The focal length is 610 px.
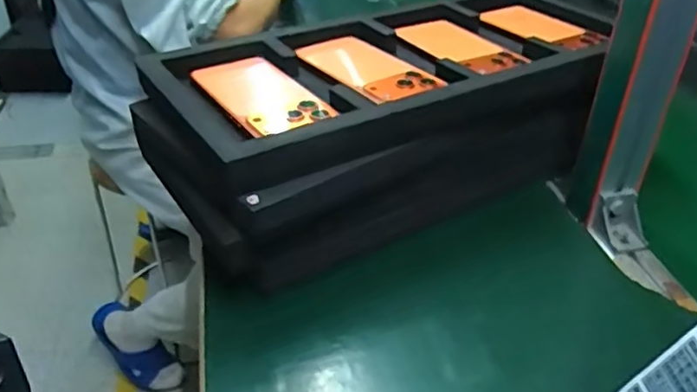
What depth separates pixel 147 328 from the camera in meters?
1.185

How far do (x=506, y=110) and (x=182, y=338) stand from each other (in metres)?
0.907

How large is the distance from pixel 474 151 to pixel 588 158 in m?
0.106

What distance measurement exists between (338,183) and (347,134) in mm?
37

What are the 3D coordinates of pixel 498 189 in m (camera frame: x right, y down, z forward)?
(0.149, -0.006, 0.595)

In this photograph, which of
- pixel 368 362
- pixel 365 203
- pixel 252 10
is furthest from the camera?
pixel 252 10

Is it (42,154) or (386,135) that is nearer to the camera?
(386,135)

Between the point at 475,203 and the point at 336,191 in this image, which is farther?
the point at 475,203

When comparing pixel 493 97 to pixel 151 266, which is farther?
pixel 151 266

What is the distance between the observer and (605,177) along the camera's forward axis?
52.9 centimetres

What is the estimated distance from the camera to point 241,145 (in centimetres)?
42.5

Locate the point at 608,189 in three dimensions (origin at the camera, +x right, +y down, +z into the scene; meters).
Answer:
(0.233, -0.006, 0.536)

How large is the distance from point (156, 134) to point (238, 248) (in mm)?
146

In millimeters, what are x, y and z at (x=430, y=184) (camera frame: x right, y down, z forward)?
(73, -10, 536)

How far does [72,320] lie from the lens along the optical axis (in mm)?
1366

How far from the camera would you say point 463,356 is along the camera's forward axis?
447 mm

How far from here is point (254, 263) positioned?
0.463 meters

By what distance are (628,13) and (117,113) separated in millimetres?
776

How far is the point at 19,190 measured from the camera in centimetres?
195.5

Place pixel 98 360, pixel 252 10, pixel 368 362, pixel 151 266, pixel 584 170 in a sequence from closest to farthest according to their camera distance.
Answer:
1. pixel 368 362
2. pixel 584 170
3. pixel 252 10
4. pixel 98 360
5. pixel 151 266

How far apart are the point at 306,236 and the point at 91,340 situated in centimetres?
105.7

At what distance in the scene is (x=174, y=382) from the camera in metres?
1.273

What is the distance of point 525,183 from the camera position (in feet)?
1.999
